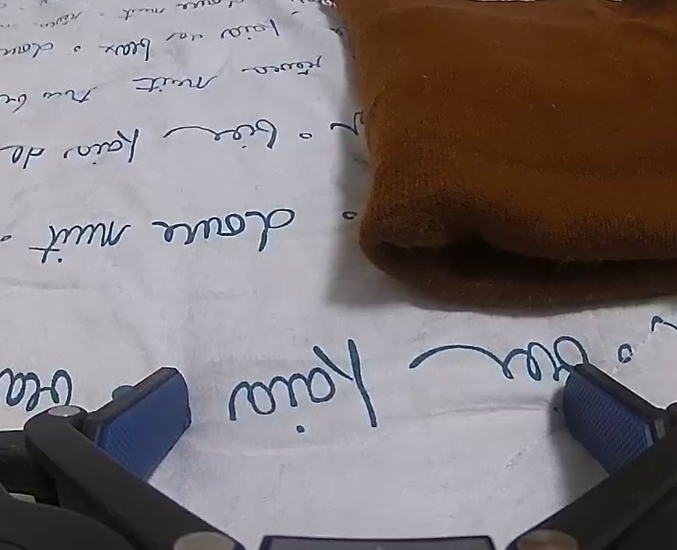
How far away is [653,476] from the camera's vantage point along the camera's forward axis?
7.2 cm

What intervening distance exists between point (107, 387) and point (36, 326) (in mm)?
36

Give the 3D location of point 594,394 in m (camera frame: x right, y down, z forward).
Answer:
(0.056, 0.027, 0.120)

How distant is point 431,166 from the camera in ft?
0.50

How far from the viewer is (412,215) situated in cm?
14.7

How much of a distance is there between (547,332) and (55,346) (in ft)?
0.46

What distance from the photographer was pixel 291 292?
0.17 metres

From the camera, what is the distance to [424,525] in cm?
11.8

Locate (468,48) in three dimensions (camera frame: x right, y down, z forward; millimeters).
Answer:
(49, -86, 206)

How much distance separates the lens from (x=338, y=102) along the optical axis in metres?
0.26

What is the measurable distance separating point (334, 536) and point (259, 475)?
0.90 inches

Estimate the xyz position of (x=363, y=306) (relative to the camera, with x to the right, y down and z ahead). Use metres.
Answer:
(0.007, 0.009, 0.164)

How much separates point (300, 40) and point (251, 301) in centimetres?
21.3

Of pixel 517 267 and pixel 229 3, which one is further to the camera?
pixel 229 3

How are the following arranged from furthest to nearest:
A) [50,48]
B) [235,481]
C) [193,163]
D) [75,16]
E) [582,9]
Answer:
[75,16] → [50,48] → [582,9] → [193,163] → [235,481]

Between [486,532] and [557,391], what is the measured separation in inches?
1.76

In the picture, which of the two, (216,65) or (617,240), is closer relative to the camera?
(617,240)

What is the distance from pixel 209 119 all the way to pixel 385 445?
6.99 inches

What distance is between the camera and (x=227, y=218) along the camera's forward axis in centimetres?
19.7

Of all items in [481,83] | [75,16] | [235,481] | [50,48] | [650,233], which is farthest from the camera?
[75,16]

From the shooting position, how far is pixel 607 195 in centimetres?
15.7

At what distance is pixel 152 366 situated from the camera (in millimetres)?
152

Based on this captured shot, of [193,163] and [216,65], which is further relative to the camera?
[216,65]
